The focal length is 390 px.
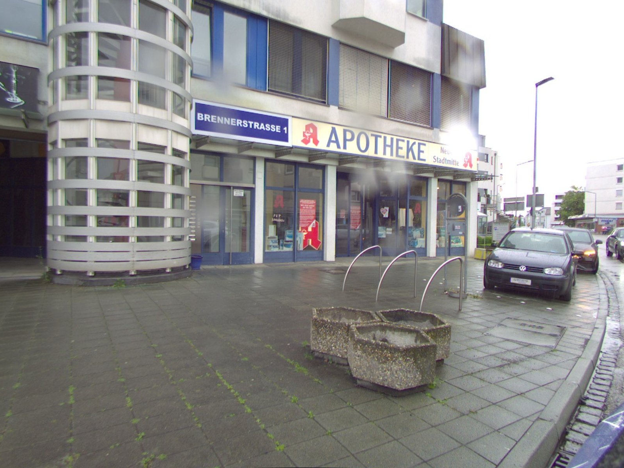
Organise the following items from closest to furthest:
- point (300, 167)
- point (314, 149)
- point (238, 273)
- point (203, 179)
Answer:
point (238, 273) < point (203, 179) < point (314, 149) < point (300, 167)

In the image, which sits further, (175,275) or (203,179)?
(203,179)

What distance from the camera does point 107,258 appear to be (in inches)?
285

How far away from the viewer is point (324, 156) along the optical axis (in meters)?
11.4

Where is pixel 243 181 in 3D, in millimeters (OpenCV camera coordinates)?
(-2133, -1567, 12006)

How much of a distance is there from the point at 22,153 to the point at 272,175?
316 inches

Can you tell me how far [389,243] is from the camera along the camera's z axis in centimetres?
1545

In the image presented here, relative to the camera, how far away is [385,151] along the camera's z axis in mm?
13494

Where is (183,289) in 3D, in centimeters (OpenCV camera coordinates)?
(-240, 100, 718)

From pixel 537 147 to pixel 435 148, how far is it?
7.38m

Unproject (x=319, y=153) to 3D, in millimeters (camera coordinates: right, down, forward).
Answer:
(215, -2388, 11830)

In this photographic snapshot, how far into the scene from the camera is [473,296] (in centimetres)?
783

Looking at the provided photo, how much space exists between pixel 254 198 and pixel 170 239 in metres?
2.68

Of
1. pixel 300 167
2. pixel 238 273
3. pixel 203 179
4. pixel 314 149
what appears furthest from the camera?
pixel 300 167

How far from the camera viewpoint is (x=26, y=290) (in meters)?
6.65

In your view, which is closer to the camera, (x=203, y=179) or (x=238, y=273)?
(x=238, y=273)

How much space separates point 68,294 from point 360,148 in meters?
9.46

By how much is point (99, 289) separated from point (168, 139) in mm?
3128

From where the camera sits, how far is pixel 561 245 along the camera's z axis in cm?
985

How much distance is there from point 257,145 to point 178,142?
321 centimetres

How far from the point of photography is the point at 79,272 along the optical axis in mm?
7327

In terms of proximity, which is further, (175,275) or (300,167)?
(300,167)

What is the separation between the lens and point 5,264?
10030mm
